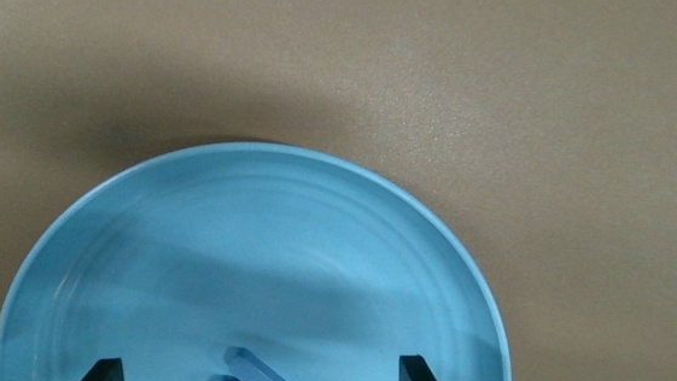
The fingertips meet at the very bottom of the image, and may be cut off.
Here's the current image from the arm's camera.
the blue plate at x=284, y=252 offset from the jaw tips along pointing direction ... 28 mm
